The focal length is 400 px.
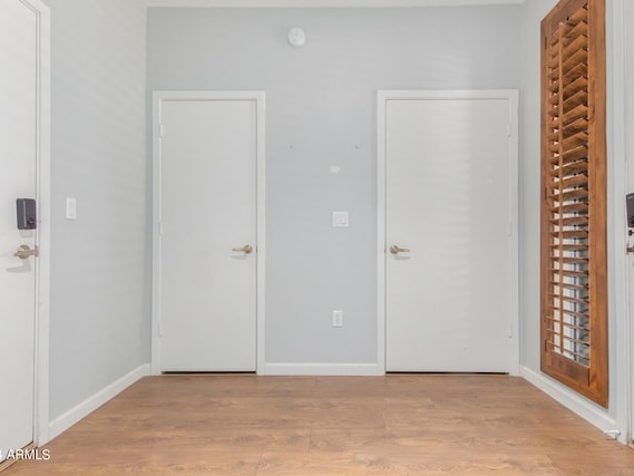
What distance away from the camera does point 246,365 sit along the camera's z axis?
2952mm

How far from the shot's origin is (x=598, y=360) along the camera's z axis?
1986 mm

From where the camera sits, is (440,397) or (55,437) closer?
(55,437)

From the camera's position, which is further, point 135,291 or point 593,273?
point 135,291

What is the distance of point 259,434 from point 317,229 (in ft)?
4.70

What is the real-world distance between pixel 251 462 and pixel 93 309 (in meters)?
1.30

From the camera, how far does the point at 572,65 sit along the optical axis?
2.23 m

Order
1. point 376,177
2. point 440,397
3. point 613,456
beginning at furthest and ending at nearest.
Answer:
point 376,177 > point 440,397 > point 613,456

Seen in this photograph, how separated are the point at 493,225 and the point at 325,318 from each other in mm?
1388

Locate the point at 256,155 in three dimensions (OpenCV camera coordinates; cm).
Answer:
(-44, -60, 296)

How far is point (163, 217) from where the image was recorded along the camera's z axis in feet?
9.84

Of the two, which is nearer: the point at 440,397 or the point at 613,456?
the point at 613,456

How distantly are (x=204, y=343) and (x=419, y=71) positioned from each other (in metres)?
2.54

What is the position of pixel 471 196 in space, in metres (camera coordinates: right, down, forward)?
(1.12, -0.30, 2.89)

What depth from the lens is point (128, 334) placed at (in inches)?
109

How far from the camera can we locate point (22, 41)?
1835mm

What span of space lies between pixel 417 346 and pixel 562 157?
155cm

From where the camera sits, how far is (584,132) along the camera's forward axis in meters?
2.15

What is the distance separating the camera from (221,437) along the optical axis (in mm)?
1980

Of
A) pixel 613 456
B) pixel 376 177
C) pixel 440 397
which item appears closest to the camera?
pixel 613 456

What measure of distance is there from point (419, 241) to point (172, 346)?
1964mm

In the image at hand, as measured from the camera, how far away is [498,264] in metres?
2.88

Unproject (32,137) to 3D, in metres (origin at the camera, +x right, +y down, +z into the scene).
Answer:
(-1.31, -0.46, 1.90)
